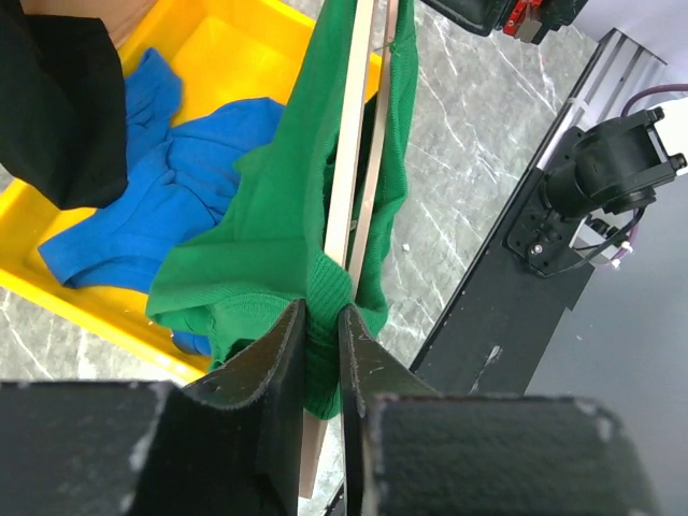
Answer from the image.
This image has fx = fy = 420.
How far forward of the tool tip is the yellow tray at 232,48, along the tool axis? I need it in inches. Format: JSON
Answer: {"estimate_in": 16.3}
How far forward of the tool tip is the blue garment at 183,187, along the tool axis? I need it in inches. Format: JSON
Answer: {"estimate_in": 8.6}
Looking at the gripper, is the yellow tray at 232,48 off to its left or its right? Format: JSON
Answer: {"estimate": "left"}
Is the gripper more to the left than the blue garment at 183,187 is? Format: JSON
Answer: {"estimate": false}
